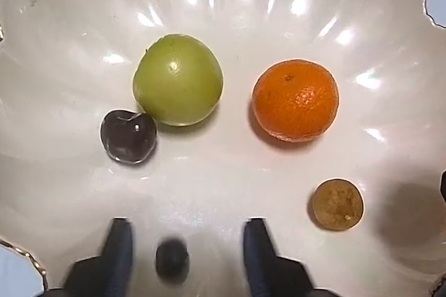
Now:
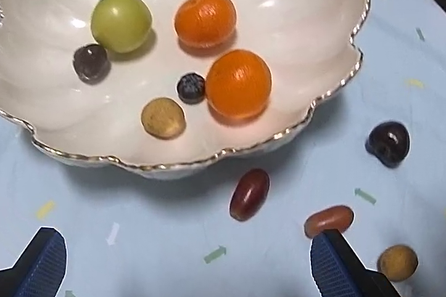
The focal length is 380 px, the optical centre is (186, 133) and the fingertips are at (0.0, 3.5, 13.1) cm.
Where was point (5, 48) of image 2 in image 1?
[1, 95]
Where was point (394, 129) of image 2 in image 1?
out of view
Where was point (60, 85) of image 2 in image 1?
[78, 159]
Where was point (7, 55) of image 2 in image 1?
[3, 105]
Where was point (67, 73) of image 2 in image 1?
[90, 139]
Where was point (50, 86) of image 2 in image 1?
[64, 159]
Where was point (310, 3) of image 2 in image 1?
[421, 99]
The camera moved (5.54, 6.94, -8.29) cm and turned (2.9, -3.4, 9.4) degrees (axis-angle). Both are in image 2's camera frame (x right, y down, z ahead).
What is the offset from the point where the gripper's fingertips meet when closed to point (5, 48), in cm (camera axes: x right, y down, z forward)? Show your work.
Match in image 1: (1, 95)
Lens distortion: too large to triangulate
Depth by eye ≈ 26.4 cm
Right of the camera ≈ -13.9 cm
Down from the camera ≈ -6.5 cm
Offset = (right, down, depth) - fingertips = (-13.9, -6.5, 26.4) - (0.0, 3.5, 13.1) = (-13.9, -10.0, 13.3) cm
Between the fingers? no
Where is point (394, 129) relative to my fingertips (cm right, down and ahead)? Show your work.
Match in image 1: out of view, so can't triangulate
Depth by eye ≈ 22.3 cm
Right of the camera ≈ 13.6 cm
Down from the camera ≈ -0.2 cm
Offset = (right, down, depth) - fingertips = (13.6, -0.2, 22.3) - (0.0, 3.5, 13.1) = (13.6, -3.7, 9.2) cm
Between the fingers? no
